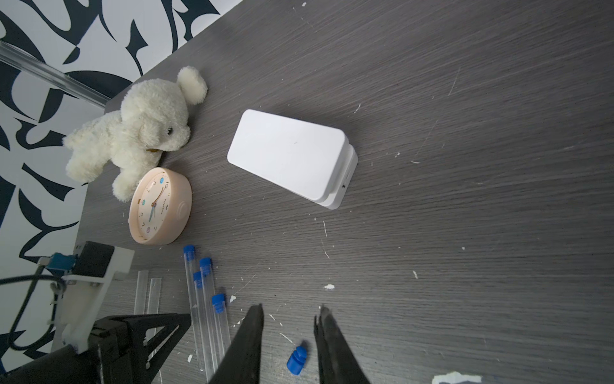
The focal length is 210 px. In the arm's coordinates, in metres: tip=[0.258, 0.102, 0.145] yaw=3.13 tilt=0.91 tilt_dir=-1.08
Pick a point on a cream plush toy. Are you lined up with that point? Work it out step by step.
Cream plush toy: at (129, 136)
Going straight down, the gripper lands at: (371, 289)
Offset right in the image ≈ -0.310 m
Offset up in the image ≈ 0.188 m
Image right, in the arm's axes = (cos(yaw), sin(yaw)) = (cos(3.13), sin(3.13)) = (-1.000, 0.012)
Image up, in the arm's axes = (-sin(yaw), cos(yaw)) = (-0.012, -1.000)
Move = offset right · image right + offset up · image up = -0.310 · (-1.000, 0.012) + 0.188 · (-0.012, -1.000) = (0.308, -0.192) m
Target = tip + move = (0.258, 0.102) + (0.308, -0.192) = (0.566, -0.090) m
Distance to move = √(0.308² + (-0.192)²) = 0.363 m
Lined up (within 0.02 m)? 0.363 ≥ 0.02, so no
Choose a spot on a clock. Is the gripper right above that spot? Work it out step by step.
Clock: at (161, 205)
Going straight down, the gripper lands at: (371, 289)
Offset right in the image ≈ -0.318 m
Offset up in the image ≈ 0.104 m
Image right, in the arm's axes = (cos(yaw), sin(yaw)) = (cos(3.13), sin(3.13)) = (-1.000, 0.012)
Image up, in the arm's axes = (-sin(yaw), cos(yaw)) = (-0.012, -1.000)
Move = offset right · image right + offset up · image up = -0.318 · (-1.000, 0.012) + 0.104 · (-0.012, -1.000) = (0.317, -0.108) m
Target = tip + move = (0.258, 0.102) + (0.317, -0.108) = (0.575, -0.006) m
Distance to move = √(0.317² + (-0.108)²) = 0.335 m
Lined up (within 0.02 m)? 0.335 ≥ 0.02, so no
